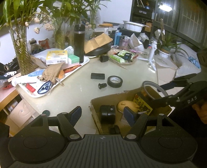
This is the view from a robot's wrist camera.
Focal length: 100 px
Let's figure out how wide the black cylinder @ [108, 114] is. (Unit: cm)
3.9 cm
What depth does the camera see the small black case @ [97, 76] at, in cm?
46.6 cm
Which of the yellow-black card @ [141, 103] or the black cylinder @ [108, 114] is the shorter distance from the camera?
The black cylinder
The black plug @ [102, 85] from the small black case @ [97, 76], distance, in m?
0.079 m
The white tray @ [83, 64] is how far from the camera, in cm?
53.3 cm
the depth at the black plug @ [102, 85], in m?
0.407 m
